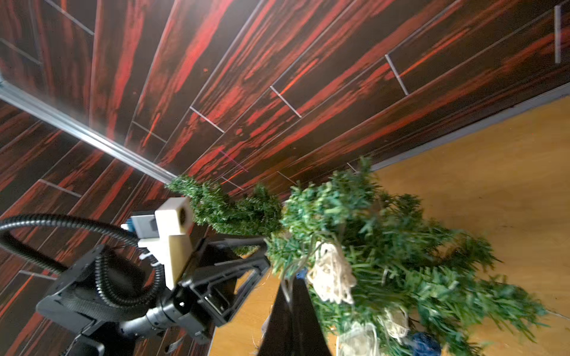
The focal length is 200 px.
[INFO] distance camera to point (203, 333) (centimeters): 21.4
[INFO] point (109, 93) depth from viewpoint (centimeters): 59.0
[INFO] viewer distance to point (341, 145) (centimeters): 60.1
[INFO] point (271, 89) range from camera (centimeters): 49.0
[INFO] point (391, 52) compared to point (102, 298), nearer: point (102, 298)
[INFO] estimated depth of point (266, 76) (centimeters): 46.7
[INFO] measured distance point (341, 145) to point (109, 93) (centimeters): 70.7
